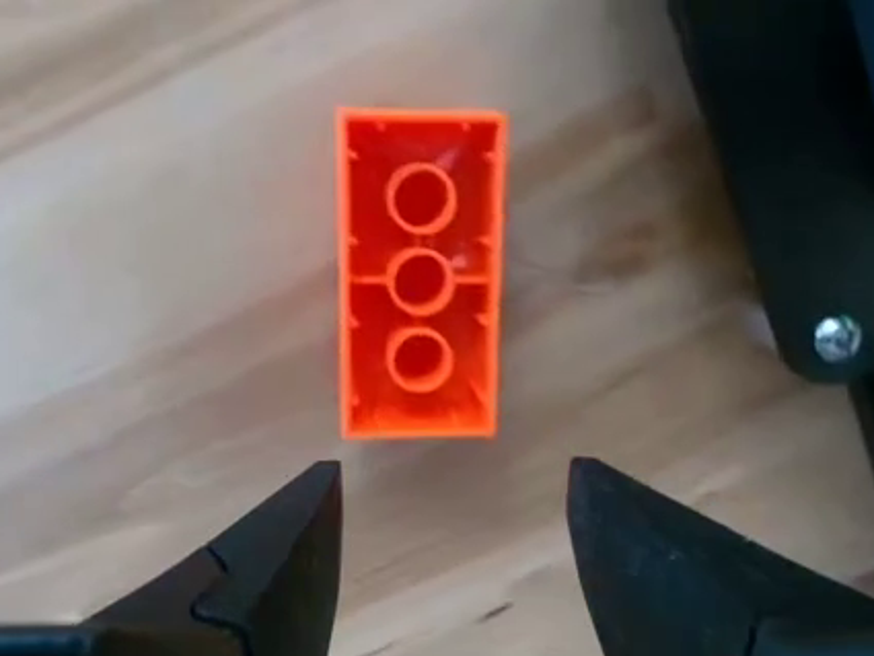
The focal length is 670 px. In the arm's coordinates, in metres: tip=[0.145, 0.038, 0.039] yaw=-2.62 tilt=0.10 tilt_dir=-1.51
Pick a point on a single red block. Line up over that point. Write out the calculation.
Single red block: pixel (420, 276)
Going straight down, the gripper lands at: (439, 423)
Gap right in the picture ≈ -0.004 m
Gap up in the picture ≈ 0.029 m
Picture right, in the arm's axes = (cos(yaw), sin(yaw)) = (cos(-2.62), sin(-2.62)) = (-0.867, -0.498)
Picture up, in the arm's axes = (-sin(yaw), cos(yaw)) = (0.498, -0.867)
Move = gap right × picture right + gap up × picture up = -0.004 × (-0.867, -0.498) + 0.029 × (0.498, -0.867) = (0.018, -0.023) m
Goal = tip + move = (0.145, 0.038) + (0.018, -0.023) = (0.163, 0.015) m
Length of the move = √(0.018² + (-0.023)²) = 0.029 m
Lined up before moving (within 0.02 m)? 0.029 ≥ 0.02, so no
